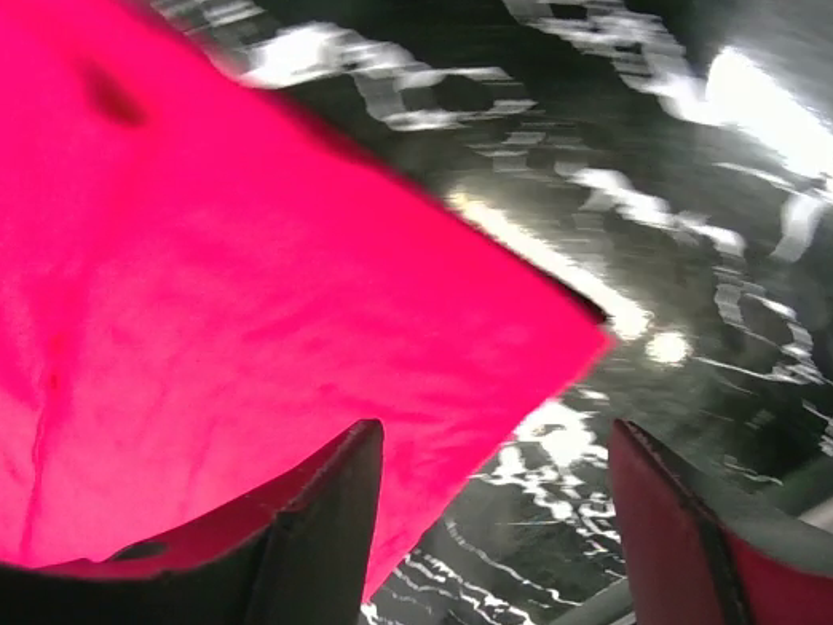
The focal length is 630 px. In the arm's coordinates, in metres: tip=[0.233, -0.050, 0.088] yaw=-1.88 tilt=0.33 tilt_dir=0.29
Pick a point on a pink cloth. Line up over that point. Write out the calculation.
Pink cloth: at (216, 290)
Where the gripper would land: (539, 280)
Offset right in the picture ~ -0.123 m
Offset up in the picture ~ -0.013 m
Picture right, in the arm's axes = (cos(yaw), sin(yaw)) = (cos(-1.88), sin(-1.88)) = (-0.304, -0.953)
Picture up, in the arm's axes = (-sin(yaw), cos(yaw)) = (0.953, -0.304)
Move = offset right * picture right + offset up * picture up = -0.123 * (-0.304, -0.953) + (-0.013) * (0.953, -0.304) = (0.025, 0.121) m
Target = tip + move = (0.233, -0.050) + (0.025, 0.121) = (0.258, 0.071) m
Length of the move = sqrt(0.025**2 + 0.121**2) = 0.124 m
Lined up before the move (within 0.02 m)? 0.124 >= 0.02, so no
